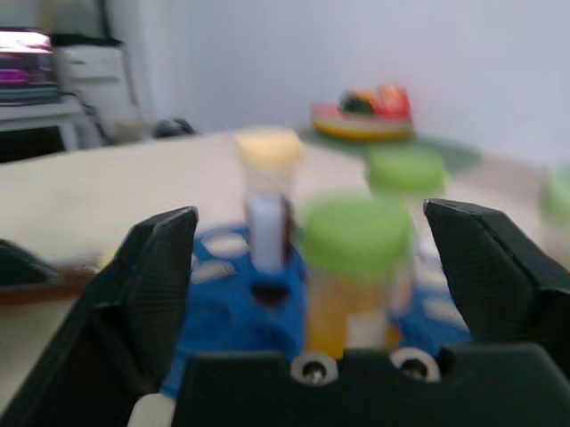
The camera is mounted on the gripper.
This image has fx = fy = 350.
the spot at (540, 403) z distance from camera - 4.2 centimeters
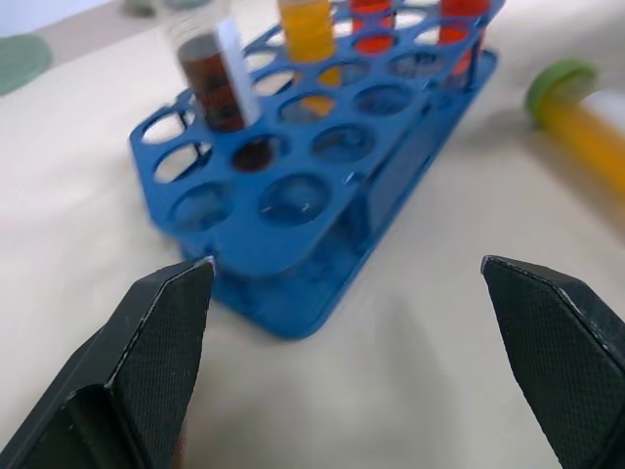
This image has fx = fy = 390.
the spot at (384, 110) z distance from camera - 18.0 centimeters
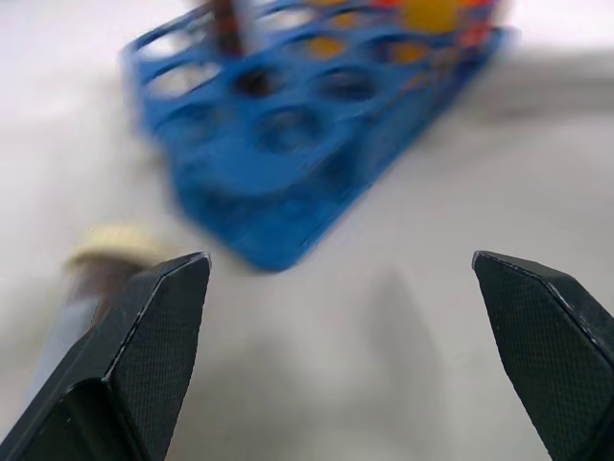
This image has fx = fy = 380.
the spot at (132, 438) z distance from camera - 6.0 centimeters
